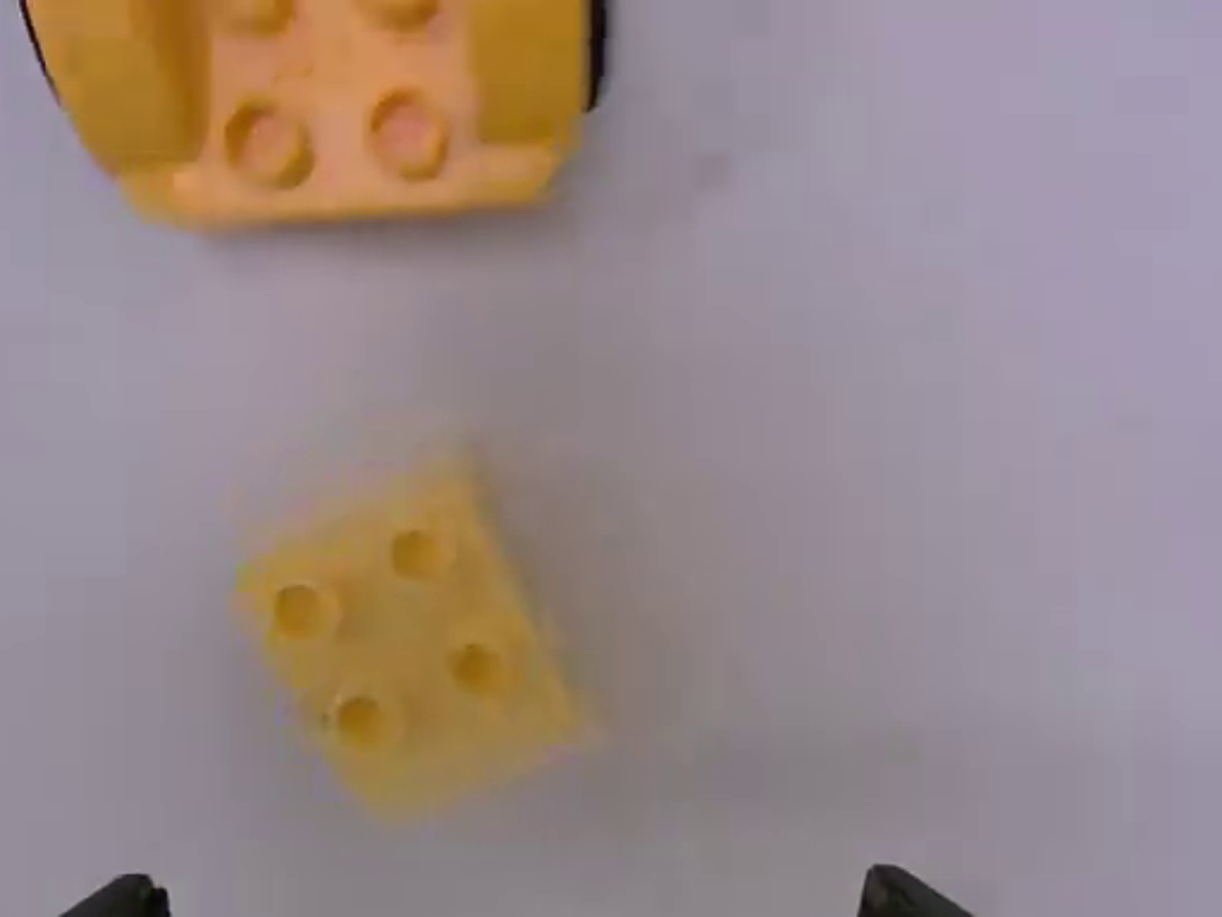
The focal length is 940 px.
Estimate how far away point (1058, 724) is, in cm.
14.2
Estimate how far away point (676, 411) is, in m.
0.128
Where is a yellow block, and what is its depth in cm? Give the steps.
Location: (390, 610)
Endpoints: (299, 707), (523, 599)
Size in pixels = √((523 − 299)² + (707 − 599)²) = 249 px
Actual size ≈ 3.1 cm
Depth = focal length × actual size ÷ size in pixels = 940 × 3.1 ÷ 249 = 11.7 cm
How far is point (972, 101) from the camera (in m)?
0.117
